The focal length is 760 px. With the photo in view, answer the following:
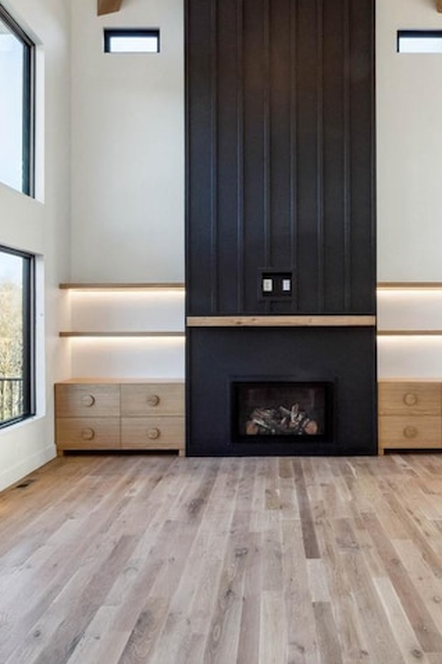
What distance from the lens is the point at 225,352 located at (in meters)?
6.19

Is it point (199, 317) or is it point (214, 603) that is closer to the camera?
point (214, 603)

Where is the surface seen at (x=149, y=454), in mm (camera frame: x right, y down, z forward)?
(-572, 998, 6294)

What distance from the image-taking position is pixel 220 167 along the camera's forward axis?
609 cm

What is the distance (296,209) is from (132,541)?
3167 mm

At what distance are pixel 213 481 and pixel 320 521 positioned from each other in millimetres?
1267

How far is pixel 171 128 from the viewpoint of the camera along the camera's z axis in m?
6.79

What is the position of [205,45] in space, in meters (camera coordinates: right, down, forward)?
(-0.13, -2.33, 6.08)

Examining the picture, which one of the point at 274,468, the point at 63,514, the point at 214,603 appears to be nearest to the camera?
the point at 214,603

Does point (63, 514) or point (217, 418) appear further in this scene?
point (217, 418)

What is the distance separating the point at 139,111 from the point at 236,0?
134 centimetres

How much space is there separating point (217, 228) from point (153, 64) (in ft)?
5.94

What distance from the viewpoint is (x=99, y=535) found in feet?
13.1

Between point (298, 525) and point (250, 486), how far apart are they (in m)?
1.02

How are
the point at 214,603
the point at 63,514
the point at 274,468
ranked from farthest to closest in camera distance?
the point at 274,468, the point at 63,514, the point at 214,603

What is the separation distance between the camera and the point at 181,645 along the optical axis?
2600 mm

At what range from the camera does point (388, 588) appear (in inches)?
121

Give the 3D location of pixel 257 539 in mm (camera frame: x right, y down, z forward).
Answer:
(190, 1034, 3826)

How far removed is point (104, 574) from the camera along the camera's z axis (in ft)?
11.0

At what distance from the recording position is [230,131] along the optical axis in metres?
6.08

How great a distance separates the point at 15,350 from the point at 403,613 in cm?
370

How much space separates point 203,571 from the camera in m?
3.35
